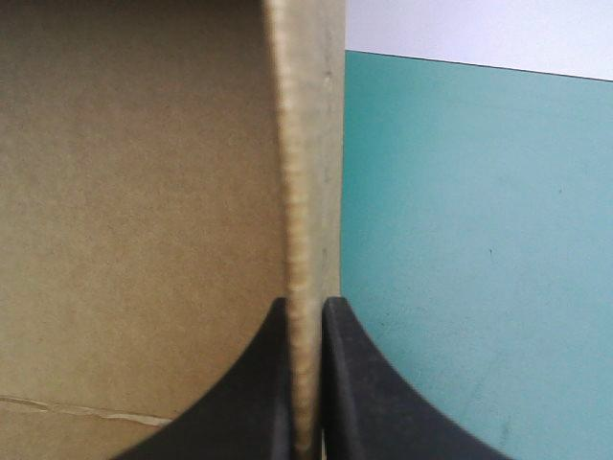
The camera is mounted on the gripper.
[request] More than 0.9 meters between the camera and the surface at (364, 172)?
Options: Yes | No
[reply] No
[request] camera to the surface at (485, 160) longer than camera to the surface at (339, 359)?
Options: Yes | No
[reply] Yes
[request] how much deeper in the frame is the surface at (367, 209) than the surface at (416, 346)
Options: 0.130 meters | 0.071 meters
[reply] 0.071 meters
[request] Along the viewing direction, how far away is the surface at (452, 153)?
Options: 0.931 meters | 0.487 meters | 1.782 meters
[reply] 0.487 meters
[request] What is the direct line distance between the surface at (339, 359) and the surface at (364, 172)?
Options: 0.207 meters | 0.852 meters | 1.729 meters | 0.420 meters
[reply] 0.420 meters
